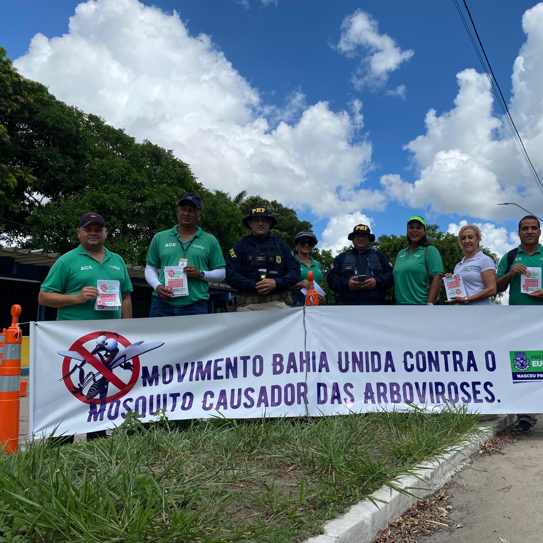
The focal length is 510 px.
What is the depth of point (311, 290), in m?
4.770
